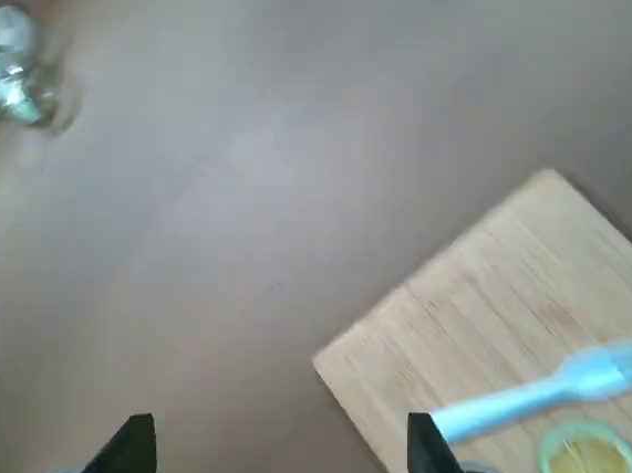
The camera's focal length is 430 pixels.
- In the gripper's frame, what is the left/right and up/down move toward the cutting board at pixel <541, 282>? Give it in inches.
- right 7 in, up 1 in
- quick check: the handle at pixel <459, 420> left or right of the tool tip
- right
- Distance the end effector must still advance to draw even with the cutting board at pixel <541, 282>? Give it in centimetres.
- 16 cm
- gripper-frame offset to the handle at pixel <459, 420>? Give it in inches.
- right 5 in, down 3 in, forward 6 in
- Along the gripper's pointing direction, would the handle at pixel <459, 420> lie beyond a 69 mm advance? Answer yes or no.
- yes
